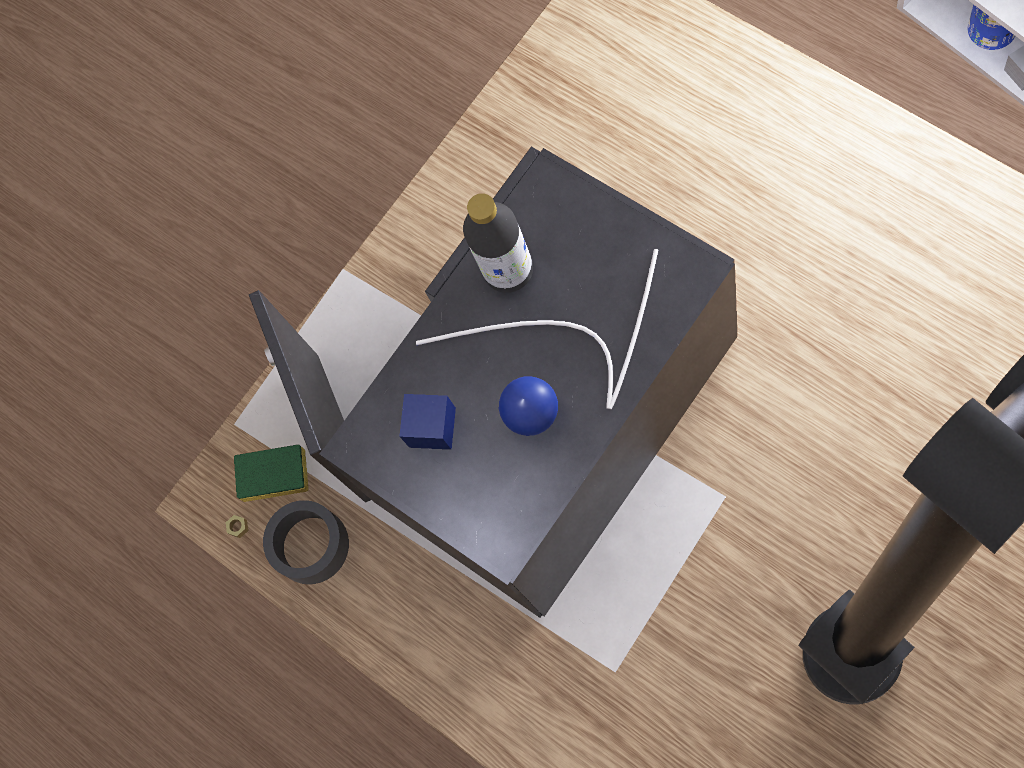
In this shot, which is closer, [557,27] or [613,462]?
[613,462]

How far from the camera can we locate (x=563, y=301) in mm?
1722

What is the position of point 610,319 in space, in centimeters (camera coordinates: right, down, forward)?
(11.4, -7.4, 170.7)

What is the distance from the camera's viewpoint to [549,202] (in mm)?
1762

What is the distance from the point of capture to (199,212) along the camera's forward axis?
283.4 cm

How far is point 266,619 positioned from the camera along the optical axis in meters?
2.578

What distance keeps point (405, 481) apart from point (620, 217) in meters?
0.400

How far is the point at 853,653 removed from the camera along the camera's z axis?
164.6cm

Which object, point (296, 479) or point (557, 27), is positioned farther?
point (557, 27)

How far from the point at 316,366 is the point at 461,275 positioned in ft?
1.034

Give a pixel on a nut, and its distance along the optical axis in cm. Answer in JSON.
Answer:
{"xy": [233, 522], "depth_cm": 198.0}

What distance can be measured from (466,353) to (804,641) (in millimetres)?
515

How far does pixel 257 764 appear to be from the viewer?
8.225 feet

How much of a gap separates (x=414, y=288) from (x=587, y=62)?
1.345 ft

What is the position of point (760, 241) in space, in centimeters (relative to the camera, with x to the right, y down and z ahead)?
(33.4, -19.1, 198.5)

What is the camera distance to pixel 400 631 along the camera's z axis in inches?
75.06

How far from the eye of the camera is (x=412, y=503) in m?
1.680

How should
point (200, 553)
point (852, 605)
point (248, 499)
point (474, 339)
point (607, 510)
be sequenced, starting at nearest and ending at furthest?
point (852, 605), point (474, 339), point (607, 510), point (248, 499), point (200, 553)
